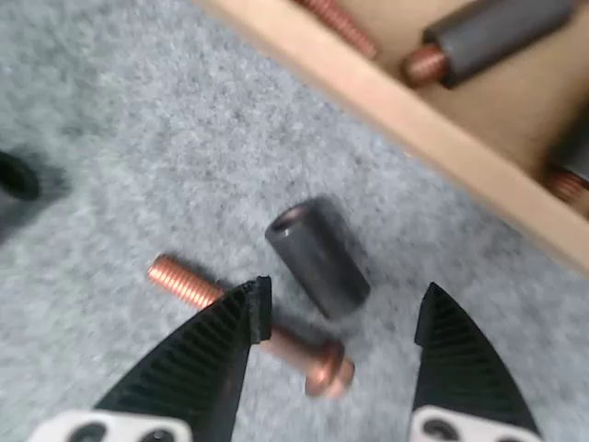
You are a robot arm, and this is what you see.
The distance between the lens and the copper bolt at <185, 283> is 0.130 m.
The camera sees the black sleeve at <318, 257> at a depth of 0.121 m.
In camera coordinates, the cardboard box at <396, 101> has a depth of 0.059 m.
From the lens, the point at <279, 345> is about 0.137 m away.
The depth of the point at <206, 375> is 0.090 m.
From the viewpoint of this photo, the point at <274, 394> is 0.155 m away.
